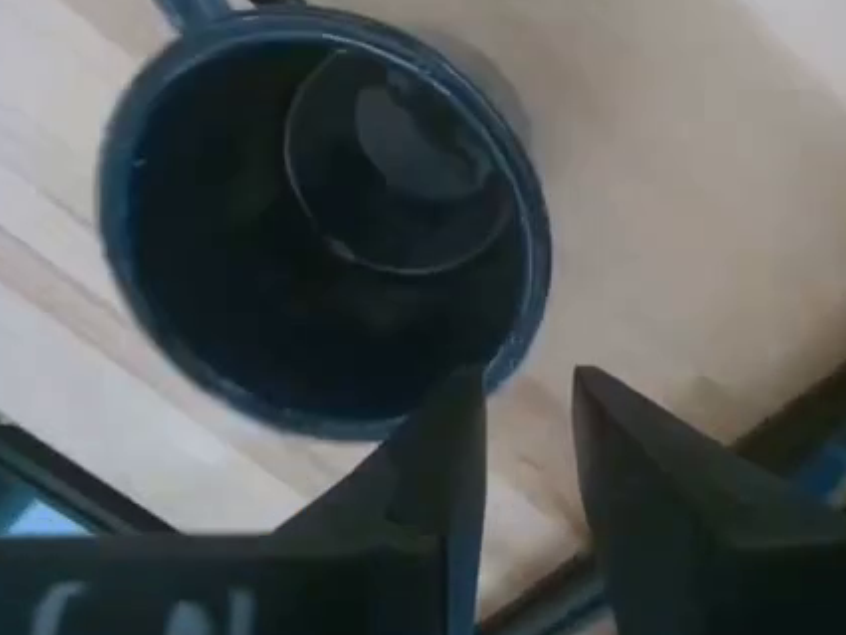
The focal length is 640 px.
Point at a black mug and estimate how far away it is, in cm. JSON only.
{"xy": [325, 217], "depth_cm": 23.4}
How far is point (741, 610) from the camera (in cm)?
5.4
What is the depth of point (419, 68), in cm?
12.7
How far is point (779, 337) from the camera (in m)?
0.23
